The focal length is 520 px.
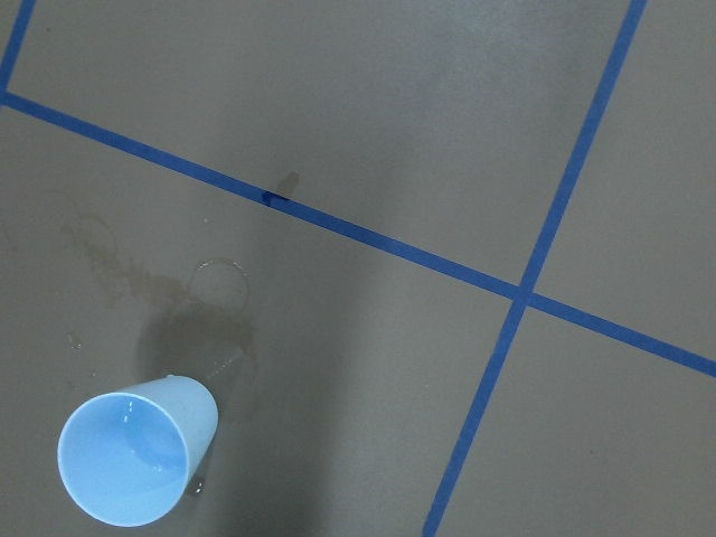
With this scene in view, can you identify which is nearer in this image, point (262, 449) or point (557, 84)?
point (557, 84)

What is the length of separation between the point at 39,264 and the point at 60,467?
0.156 m

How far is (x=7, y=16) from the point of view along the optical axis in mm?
368

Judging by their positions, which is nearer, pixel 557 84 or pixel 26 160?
pixel 557 84

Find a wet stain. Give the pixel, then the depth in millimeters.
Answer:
[168, 301], 370 millimeters

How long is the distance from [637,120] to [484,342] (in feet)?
0.595

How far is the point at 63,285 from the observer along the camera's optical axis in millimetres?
375

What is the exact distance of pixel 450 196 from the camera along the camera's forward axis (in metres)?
0.355

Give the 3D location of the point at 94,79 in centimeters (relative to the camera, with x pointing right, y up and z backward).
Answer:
(-18.8, 13.3, -36.7)

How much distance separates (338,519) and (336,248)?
0.637ft

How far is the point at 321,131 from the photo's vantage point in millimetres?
359

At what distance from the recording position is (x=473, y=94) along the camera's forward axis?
35.1cm

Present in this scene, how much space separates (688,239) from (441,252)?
166mm

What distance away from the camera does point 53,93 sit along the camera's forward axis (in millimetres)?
369

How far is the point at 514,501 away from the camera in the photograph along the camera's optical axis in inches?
14.24

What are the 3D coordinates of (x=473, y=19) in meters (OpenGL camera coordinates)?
(0.078, 0.167, -0.349)

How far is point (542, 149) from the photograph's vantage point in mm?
350
